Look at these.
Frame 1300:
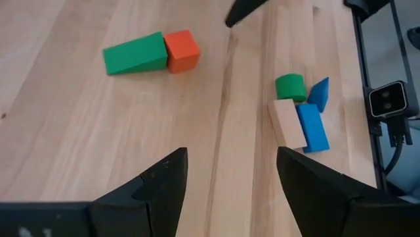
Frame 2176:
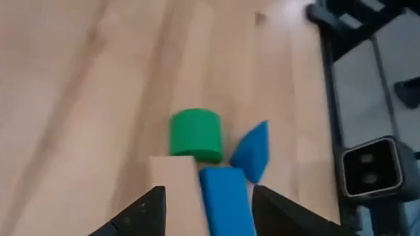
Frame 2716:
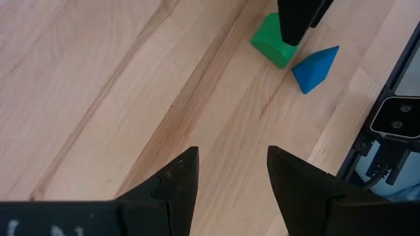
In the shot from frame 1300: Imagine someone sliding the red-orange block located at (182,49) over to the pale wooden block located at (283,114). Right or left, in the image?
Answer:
right
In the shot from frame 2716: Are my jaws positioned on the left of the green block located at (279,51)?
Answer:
yes
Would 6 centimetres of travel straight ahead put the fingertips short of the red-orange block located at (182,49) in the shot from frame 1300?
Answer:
yes
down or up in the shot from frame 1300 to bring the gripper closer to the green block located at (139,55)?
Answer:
up
